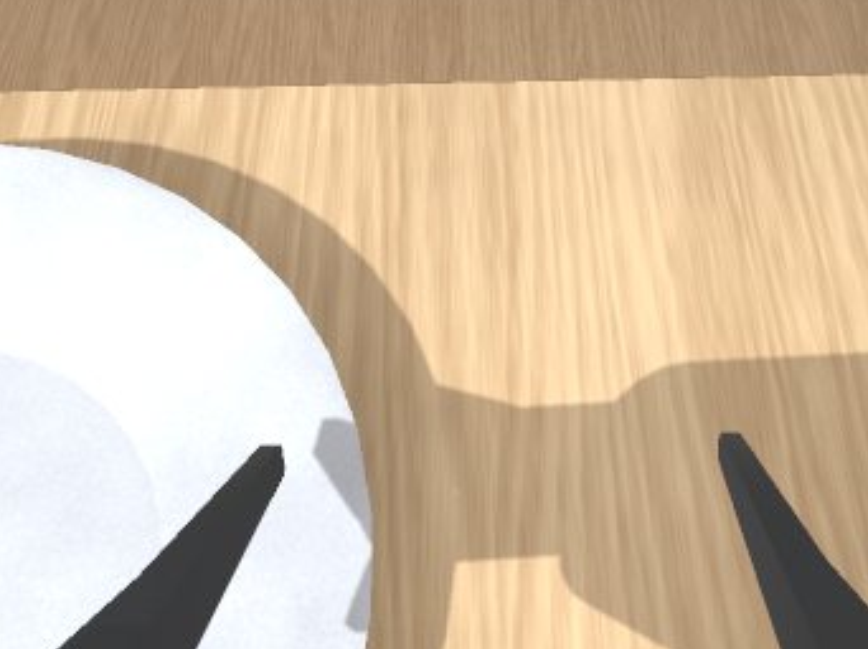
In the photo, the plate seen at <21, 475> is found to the left of the gripper.
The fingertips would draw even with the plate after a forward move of 0.014 meters.
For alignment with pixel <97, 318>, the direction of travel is left.
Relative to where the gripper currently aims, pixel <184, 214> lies 0.061 meters left and 0.028 meters up.
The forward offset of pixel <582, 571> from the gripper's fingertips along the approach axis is 0.010 meters.
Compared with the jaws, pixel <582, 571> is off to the right.
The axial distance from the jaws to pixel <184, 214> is 0.038 meters.
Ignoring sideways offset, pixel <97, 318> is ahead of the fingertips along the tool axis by 0.031 meters.
